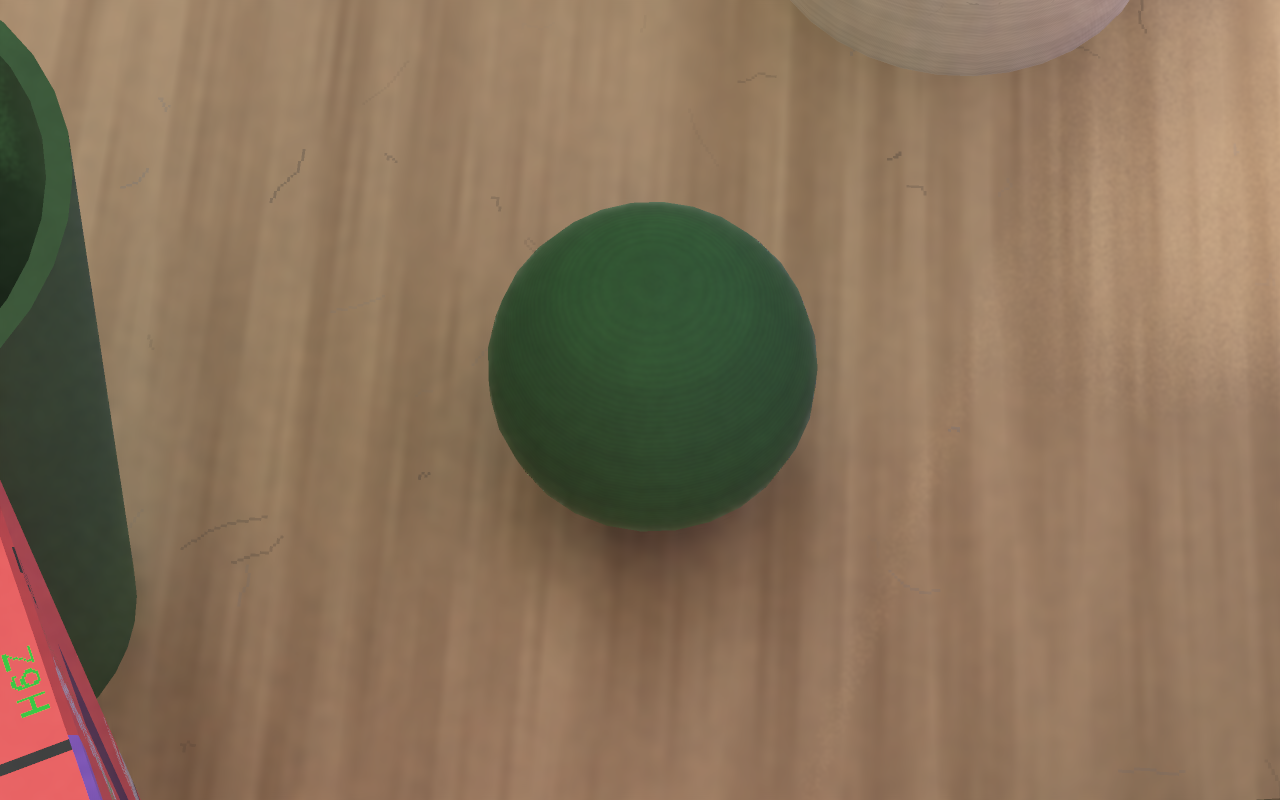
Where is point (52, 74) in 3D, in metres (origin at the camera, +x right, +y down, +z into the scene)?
(-0.096, -0.053, 0.463)

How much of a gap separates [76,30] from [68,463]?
0.14m

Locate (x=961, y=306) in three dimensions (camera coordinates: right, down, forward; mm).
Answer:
(50, -15, 442)

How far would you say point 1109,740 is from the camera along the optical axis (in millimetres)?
408

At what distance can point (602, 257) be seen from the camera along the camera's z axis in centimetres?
39.3

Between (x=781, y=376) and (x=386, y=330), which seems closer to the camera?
(x=781, y=376)

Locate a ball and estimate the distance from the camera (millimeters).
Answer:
(652, 366), 386 millimeters

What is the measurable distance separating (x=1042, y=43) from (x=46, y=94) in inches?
7.39

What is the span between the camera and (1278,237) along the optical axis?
0.45m

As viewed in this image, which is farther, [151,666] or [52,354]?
[151,666]

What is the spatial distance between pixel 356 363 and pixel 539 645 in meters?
0.06

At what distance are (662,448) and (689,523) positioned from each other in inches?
0.76

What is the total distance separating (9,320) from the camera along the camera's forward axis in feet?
1.02

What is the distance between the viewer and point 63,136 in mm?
323

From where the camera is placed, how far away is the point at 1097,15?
45.7 cm

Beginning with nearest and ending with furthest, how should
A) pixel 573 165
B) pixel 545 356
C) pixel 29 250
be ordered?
pixel 29 250
pixel 545 356
pixel 573 165

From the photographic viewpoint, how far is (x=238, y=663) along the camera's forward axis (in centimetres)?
41.4

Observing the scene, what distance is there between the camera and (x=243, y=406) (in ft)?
1.42
